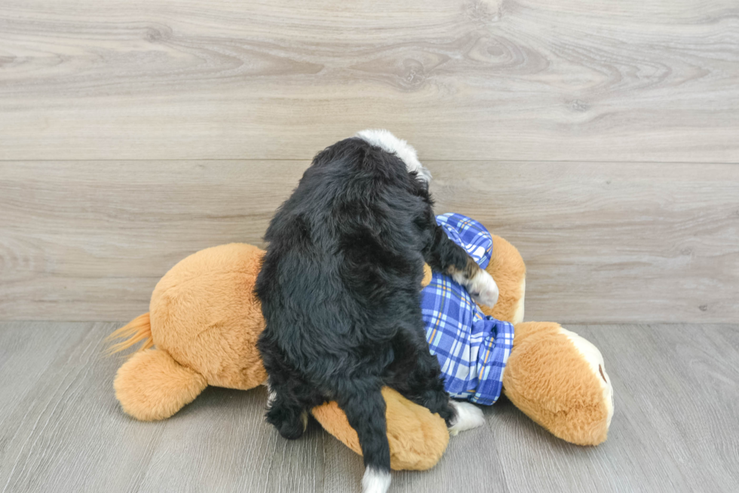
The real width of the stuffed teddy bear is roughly 10.3 inches.
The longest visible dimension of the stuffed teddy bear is 20.5 inches.
